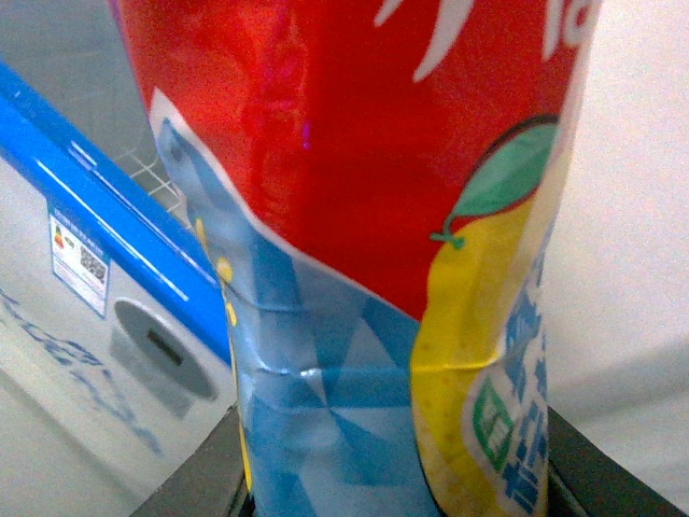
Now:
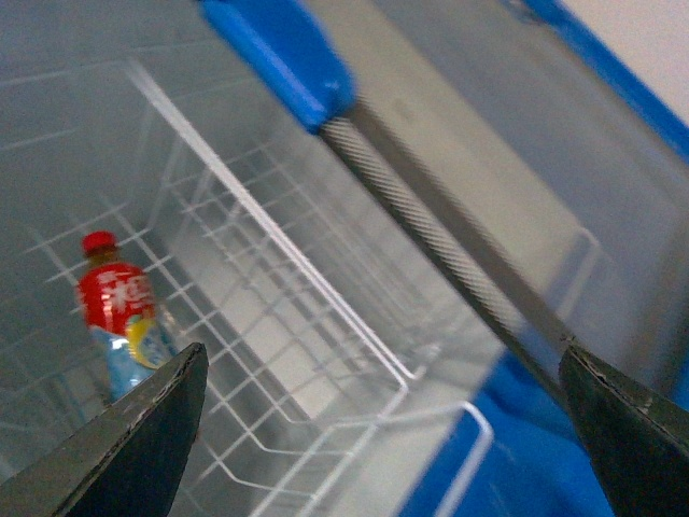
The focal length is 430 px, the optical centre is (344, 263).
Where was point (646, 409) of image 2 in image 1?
on the gripper
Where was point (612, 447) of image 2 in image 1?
on the gripper
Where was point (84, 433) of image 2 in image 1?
on the gripper
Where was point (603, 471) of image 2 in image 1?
on the gripper
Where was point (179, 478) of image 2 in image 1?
on the gripper
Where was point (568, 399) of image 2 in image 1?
on the gripper
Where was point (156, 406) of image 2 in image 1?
on the gripper
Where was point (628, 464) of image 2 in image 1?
on the gripper
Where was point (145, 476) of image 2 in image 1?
on the gripper
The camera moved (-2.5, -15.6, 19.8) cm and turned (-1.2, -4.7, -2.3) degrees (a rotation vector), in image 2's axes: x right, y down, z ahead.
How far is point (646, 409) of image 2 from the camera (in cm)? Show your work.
In image 1: it moves with the camera, so can't triangulate
Depth ≈ 7.5 cm
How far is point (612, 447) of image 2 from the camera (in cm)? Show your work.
In image 1: it moves with the camera, so can't triangulate
Depth ≈ 8.2 cm
